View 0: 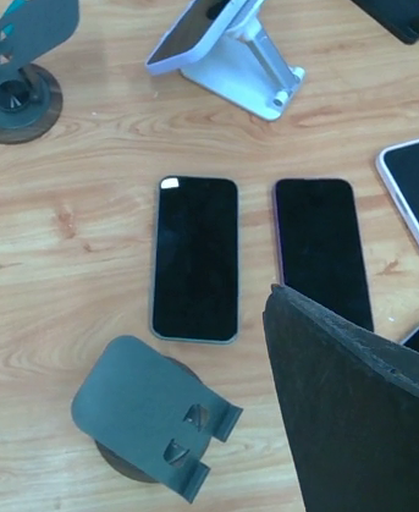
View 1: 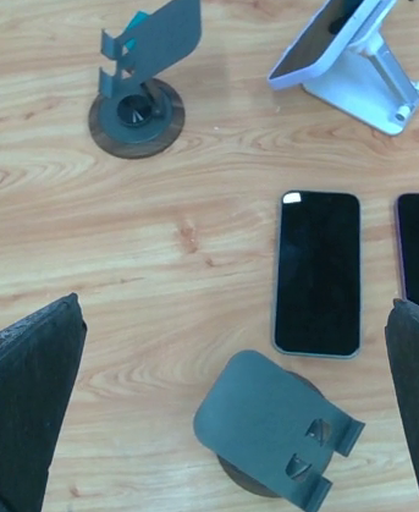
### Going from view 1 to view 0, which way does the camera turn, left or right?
Right

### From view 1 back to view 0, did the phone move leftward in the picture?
Yes

